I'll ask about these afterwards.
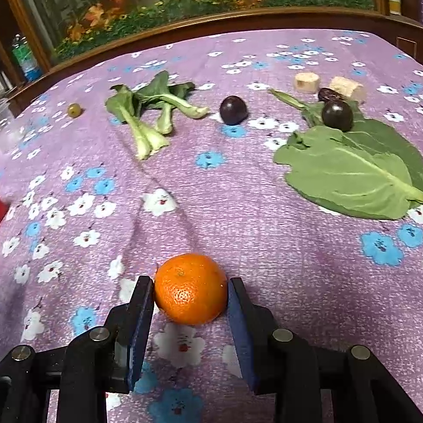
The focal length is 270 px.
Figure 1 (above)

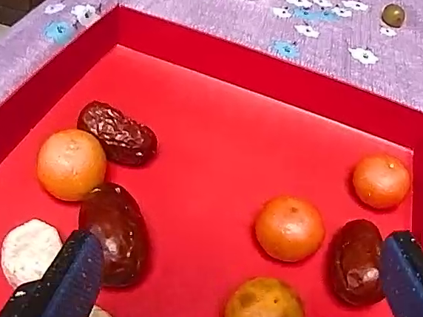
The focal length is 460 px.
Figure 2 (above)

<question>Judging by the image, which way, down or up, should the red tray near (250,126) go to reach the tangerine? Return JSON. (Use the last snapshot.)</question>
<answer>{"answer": "down"}</answer>
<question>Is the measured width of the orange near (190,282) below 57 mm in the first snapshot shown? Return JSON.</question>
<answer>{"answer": true}</answer>
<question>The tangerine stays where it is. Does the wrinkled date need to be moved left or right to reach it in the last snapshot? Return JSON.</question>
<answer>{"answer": "right"}</answer>
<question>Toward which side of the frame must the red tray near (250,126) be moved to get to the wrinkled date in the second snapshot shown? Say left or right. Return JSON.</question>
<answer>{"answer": "left"}</answer>
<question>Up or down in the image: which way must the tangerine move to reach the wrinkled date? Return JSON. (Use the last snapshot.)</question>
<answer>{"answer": "up"}</answer>
